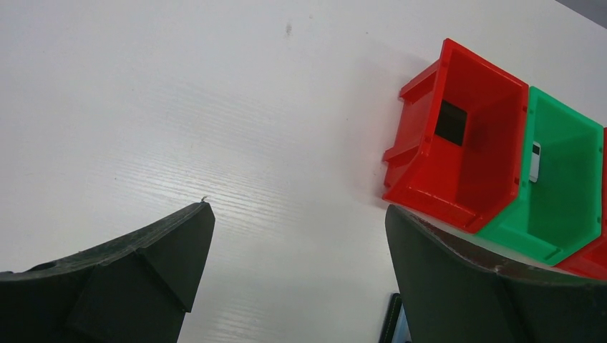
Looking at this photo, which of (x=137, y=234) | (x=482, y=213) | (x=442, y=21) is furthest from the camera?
(x=442, y=21)

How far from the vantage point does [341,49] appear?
1.243 feet

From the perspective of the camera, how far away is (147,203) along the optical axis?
282mm

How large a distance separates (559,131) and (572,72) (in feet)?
0.636

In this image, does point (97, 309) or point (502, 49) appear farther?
point (502, 49)

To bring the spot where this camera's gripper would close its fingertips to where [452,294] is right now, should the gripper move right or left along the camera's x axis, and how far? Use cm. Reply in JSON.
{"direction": "right", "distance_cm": 4.2}

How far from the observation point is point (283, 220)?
316 mm

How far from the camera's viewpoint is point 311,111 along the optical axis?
350 mm

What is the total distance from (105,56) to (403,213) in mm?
317

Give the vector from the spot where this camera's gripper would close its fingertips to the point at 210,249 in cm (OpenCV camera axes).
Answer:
(-8.6, 5.3, 14.1)

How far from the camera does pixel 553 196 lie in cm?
39.6

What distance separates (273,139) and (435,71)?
0.184m

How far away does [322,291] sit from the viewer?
1.031 ft

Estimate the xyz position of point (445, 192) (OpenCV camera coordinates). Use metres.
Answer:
(0.169, 0.021, 0.379)

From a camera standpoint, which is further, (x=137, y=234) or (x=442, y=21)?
(x=442, y=21)

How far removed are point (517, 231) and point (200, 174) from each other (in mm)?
349

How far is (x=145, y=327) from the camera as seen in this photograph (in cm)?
9.0

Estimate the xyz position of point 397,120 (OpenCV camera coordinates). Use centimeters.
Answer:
(11.1, -6.8, 38.3)

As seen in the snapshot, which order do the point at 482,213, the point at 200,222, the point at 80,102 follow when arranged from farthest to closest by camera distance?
the point at 482,213 > the point at 80,102 > the point at 200,222

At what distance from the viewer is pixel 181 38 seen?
1.056 feet

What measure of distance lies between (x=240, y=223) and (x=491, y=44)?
44.8 cm

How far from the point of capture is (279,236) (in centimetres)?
31.2

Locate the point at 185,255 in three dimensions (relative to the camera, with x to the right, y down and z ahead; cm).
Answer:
(-4.6, 3.0, 11.6)

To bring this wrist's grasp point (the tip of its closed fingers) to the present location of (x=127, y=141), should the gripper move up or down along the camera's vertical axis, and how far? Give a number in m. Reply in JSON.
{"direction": "up", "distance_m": 0.048}

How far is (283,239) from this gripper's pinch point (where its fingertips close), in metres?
0.171

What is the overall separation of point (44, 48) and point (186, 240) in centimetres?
29.1

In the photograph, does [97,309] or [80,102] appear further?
[80,102]
